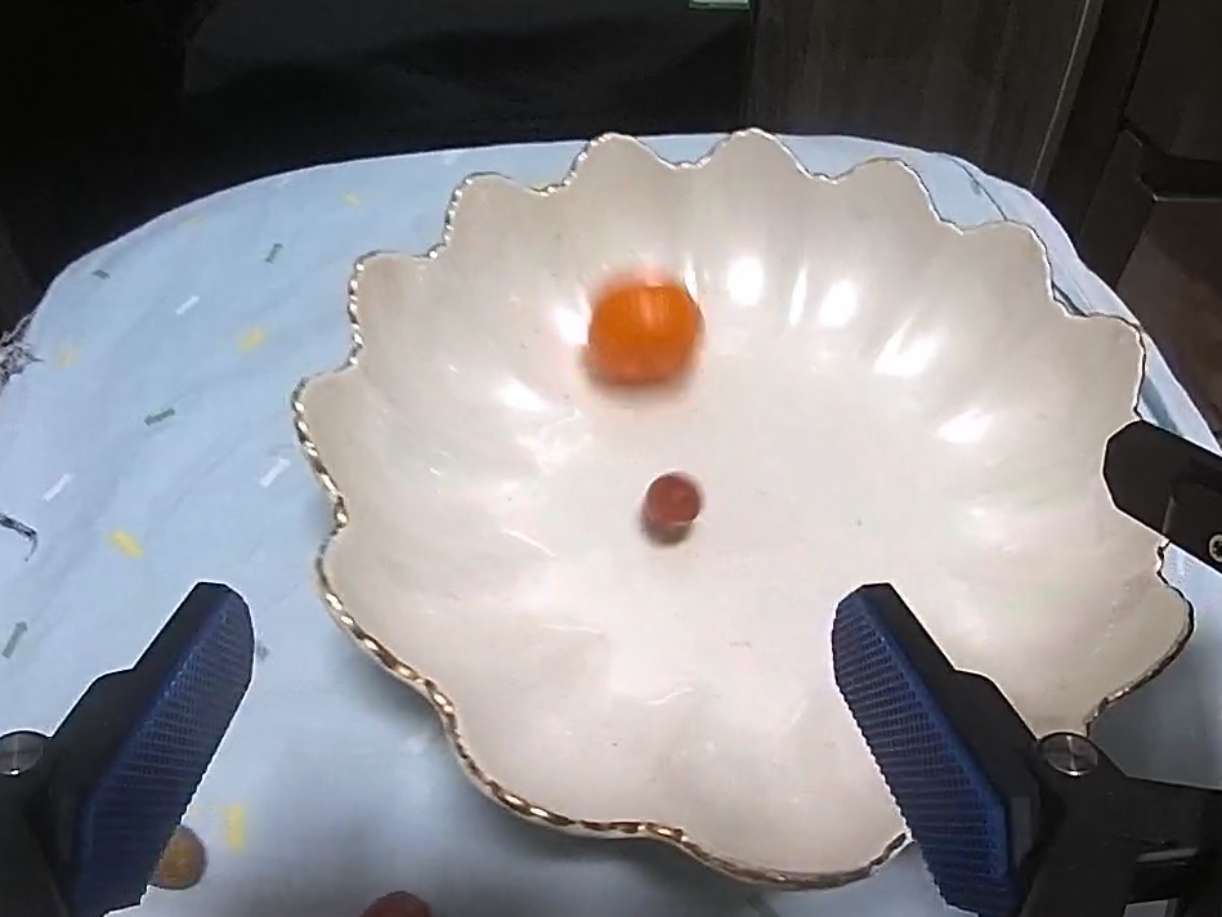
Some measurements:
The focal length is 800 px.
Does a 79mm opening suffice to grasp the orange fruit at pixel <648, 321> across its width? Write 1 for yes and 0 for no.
1

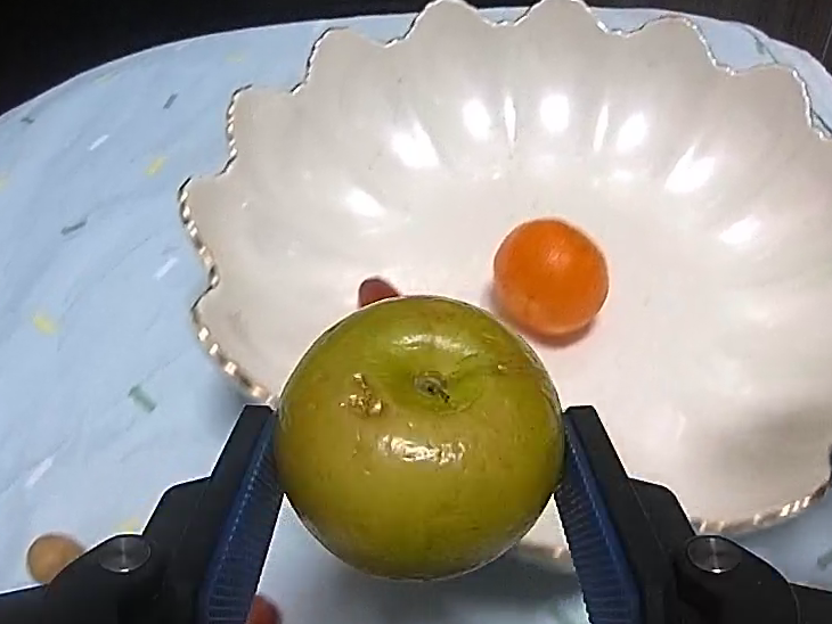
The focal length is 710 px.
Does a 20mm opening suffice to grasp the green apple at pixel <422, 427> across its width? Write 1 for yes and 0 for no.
0

